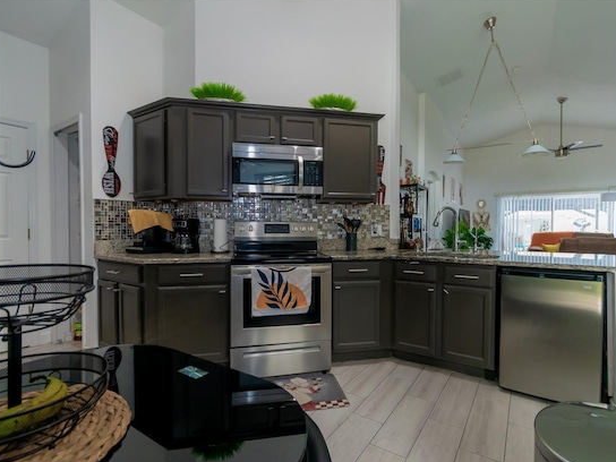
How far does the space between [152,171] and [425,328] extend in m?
2.77

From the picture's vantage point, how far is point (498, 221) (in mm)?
9333

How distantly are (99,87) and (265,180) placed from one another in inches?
69.3

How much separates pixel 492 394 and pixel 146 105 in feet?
12.0

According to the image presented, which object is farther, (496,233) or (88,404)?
(496,233)

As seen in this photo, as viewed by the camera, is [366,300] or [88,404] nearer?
[88,404]

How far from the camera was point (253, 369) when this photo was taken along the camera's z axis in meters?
2.60

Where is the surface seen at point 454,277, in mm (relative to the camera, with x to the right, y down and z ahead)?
(1159, 372, 2601)

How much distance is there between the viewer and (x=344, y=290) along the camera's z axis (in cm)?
284

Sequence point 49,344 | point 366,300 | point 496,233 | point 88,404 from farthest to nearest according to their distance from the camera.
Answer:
point 496,233, point 49,344, point 366,300, point 88,404

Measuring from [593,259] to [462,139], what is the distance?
23.3ft

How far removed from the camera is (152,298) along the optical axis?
250 cm

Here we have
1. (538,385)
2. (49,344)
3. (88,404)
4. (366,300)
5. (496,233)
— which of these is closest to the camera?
(88,404)

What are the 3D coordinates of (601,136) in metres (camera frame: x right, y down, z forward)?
(7.28, -2.34, 8.11)

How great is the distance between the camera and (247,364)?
2595mm

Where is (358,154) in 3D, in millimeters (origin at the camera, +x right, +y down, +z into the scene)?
(487, -732, 3200)

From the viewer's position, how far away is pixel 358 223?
3376 millimetres

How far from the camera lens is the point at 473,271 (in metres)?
2.51

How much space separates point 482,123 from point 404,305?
643 cm

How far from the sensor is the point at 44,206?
346 cm

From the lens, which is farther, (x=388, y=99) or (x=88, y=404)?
(x=388, y=99)

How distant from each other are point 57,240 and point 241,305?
2309mm

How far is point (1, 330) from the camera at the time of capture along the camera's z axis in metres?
0.52
